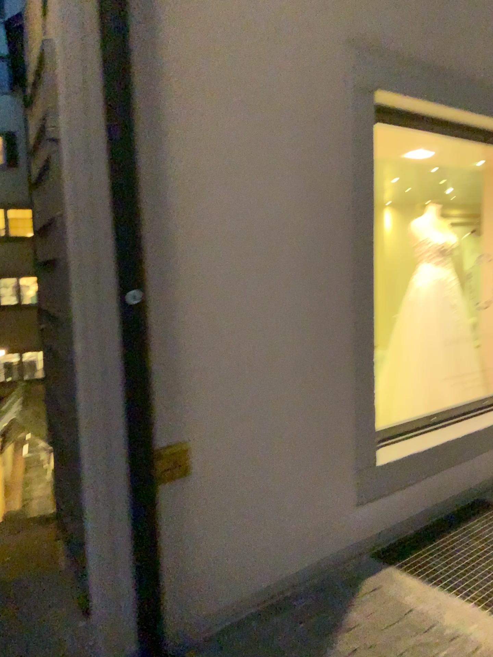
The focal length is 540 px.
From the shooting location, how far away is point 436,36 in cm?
260

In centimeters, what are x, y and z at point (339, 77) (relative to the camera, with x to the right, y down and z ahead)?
(38, -100, 223)

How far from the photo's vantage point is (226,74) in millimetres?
1902

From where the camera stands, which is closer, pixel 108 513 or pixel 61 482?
pixel 108 513

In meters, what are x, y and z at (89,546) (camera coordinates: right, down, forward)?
(-0.51, 0.74, 1.78)

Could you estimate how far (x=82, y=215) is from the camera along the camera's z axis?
1642 millimetres

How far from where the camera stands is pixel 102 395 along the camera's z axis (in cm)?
173

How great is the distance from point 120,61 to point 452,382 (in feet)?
10.6

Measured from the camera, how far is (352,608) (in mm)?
2078

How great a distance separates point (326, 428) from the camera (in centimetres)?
230

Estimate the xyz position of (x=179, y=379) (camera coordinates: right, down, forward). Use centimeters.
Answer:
(-23, 20, 187)

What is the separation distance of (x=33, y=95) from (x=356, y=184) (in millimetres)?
1592

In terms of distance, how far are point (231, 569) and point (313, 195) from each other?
1.48 meters

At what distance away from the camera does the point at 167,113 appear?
1776 mm

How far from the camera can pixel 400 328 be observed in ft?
13.7

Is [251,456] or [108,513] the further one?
[251,456]

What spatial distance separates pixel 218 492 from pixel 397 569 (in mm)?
953

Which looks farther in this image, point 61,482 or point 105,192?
point 61,482

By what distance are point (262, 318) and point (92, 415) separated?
2.32 feet

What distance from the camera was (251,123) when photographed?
1.98 meters

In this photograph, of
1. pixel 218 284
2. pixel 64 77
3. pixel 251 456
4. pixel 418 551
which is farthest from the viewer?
pixel 418 551

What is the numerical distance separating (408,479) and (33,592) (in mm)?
1754

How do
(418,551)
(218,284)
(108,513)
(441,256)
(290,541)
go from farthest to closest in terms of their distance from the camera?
(441,256), (418,551), (290,541), (218,284), (108,513)
